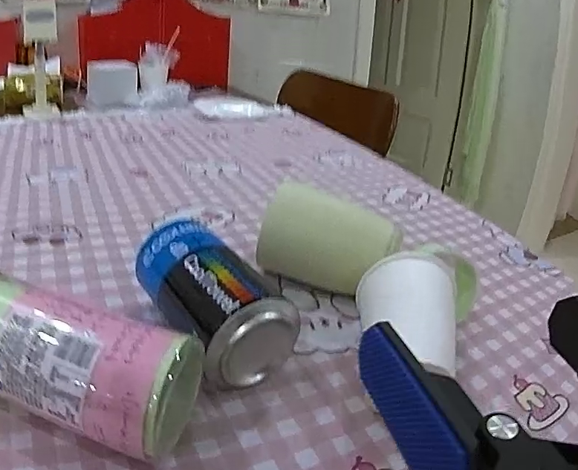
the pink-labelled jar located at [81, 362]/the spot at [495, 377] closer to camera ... The pink-labelled jar located at [81, 362].
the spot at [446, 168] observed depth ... 2401 millimeters.
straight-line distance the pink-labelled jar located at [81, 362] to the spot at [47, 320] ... 30 millimeters.
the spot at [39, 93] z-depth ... 760 millimeters.
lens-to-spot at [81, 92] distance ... 995 millimeters.
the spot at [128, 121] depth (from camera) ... 791 millimeters.
